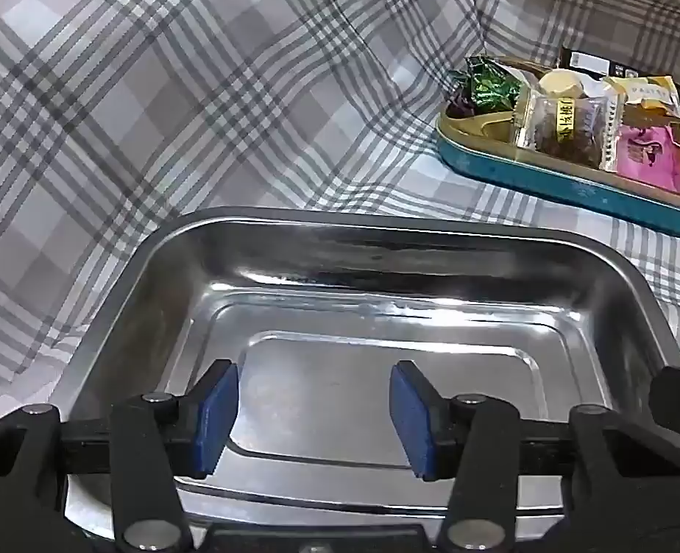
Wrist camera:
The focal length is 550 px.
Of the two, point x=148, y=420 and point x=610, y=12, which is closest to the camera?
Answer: I'd say point x=148, y=420.
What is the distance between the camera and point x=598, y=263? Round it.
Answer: Point x=598, y=263 sits about 0.26 m away.
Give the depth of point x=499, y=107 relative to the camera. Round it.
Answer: Close to 0.39 m.
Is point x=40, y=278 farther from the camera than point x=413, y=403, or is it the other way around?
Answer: Point x=40, y=278 sits farther back.
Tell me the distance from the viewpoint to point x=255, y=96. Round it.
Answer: That's 0.33 m.
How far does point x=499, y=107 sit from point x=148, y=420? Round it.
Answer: Estimated: 0.37 m.
